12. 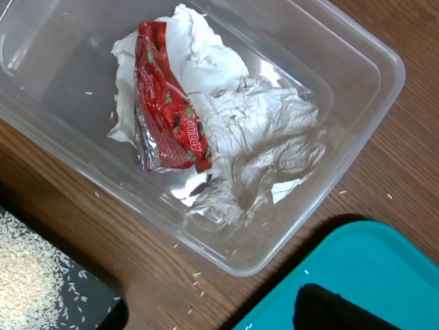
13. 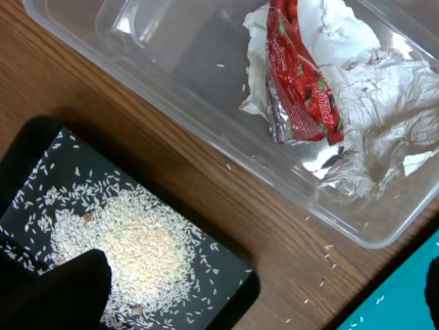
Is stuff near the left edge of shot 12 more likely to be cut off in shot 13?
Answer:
no
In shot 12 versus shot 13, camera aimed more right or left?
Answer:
right
